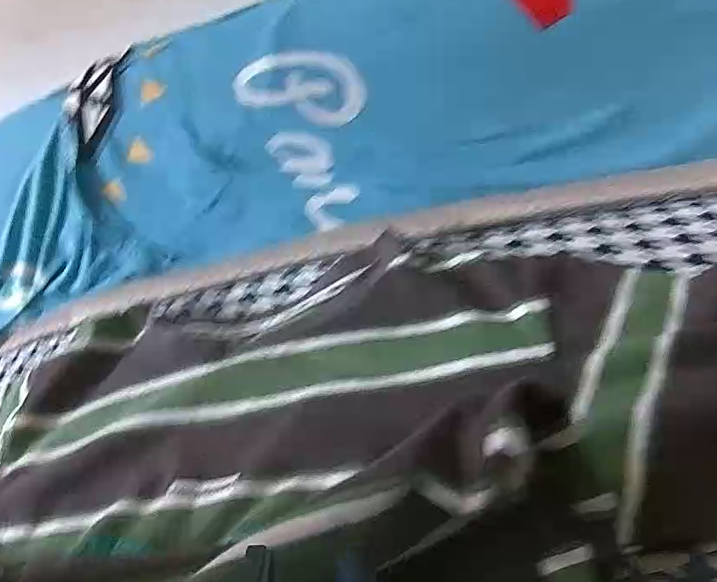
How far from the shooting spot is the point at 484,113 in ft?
1.299

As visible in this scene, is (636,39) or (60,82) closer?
(636,39)

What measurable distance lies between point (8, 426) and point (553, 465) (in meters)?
0.316

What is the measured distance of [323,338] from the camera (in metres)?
0.327

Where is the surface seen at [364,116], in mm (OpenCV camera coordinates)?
(5, -116, 408)

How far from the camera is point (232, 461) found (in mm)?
284

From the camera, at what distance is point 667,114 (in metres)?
0.374

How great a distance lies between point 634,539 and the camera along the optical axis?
199 mm

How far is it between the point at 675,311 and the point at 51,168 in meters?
0.432

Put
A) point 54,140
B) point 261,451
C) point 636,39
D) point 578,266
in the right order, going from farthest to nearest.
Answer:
point 54,140 → point 636,39 → point 578,266 → point 261,451

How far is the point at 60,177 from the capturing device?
1.472 ft

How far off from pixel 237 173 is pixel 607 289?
0.255m

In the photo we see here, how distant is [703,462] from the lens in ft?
0.673

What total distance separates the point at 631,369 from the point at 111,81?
393 mm

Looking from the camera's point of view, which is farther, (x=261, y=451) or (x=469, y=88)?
(x=469, y=88)

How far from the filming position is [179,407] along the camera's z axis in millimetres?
317

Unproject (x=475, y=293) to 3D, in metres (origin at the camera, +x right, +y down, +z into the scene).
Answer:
(0.060, 0.000, 0.325)

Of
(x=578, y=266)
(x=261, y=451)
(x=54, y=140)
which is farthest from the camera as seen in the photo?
(x=54, y=140)

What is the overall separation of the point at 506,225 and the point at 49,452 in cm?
30.4

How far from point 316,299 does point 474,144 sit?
0.484ft

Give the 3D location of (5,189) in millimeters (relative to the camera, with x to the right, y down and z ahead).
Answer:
(-281, -95, 459)

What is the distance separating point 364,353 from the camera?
0.312 metres

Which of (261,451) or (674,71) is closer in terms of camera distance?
(261,451)
